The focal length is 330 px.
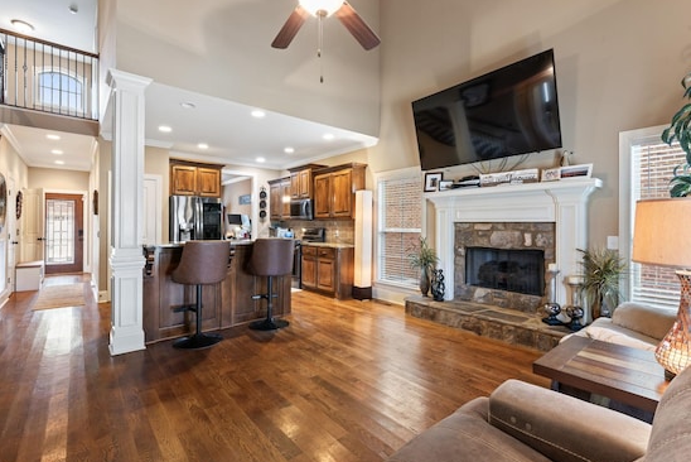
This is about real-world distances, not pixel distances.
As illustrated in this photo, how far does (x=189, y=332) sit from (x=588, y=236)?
4430 mm

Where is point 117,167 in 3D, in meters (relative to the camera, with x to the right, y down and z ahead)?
(-2.21, -0.62, 3.18)

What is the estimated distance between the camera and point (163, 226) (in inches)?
243

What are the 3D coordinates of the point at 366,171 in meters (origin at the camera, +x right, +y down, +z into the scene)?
(0.36, -1.06, 5.82)

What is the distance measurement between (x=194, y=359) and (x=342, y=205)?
363cm

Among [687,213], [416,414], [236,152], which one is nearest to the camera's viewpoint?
[687,213]

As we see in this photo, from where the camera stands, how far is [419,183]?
5.14 meters

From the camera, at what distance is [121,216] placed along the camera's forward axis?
3.19 m

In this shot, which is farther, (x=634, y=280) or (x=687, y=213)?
(x=634, y=280)

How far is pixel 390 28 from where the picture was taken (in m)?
5.49

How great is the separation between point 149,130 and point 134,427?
4.57m

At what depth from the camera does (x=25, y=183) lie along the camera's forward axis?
7.54 meters

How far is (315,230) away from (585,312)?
4875 mm

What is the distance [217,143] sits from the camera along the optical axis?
591 cm

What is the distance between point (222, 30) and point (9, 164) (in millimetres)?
4854

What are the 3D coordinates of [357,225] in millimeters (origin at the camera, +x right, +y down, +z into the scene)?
(200, -101, 5679)

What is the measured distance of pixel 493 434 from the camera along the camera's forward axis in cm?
119

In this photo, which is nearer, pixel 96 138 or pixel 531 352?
pixel 531 352

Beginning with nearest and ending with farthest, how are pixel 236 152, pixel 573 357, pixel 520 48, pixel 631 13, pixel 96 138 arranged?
pixel 573 357
pixel 631 13
pixel 520 48
pixel 96 138
pixel 236 152

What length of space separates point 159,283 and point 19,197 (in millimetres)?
5827

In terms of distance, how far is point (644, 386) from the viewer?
1.36m

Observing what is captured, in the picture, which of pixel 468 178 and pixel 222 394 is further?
pixel 468 178

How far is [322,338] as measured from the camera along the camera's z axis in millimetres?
3683
